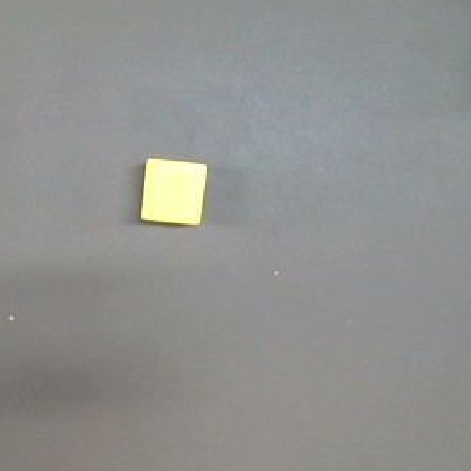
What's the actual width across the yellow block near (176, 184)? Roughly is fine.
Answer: 5 cm
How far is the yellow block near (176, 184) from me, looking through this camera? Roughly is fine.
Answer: 52 cm
